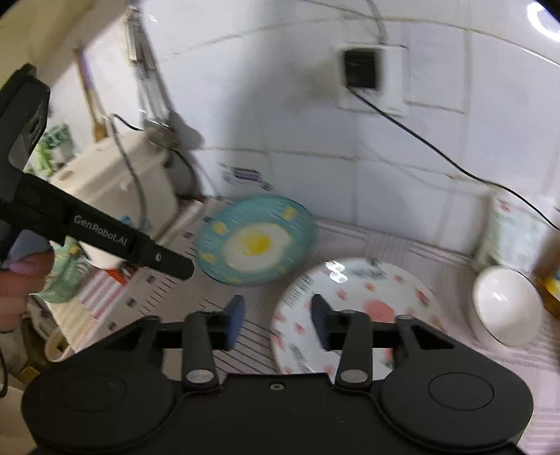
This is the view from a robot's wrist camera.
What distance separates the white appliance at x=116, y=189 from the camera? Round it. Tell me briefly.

About 39 cm from the camera.

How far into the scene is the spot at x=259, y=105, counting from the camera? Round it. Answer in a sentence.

The spot at x=259, y=105 sits about 38 cm away.

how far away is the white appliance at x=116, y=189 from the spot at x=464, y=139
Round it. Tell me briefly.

Best guess: 54 cm.

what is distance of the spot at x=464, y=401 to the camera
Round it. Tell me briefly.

About 4 cm.

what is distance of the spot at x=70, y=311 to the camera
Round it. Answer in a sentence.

It's roughly 43 cm from the lens.

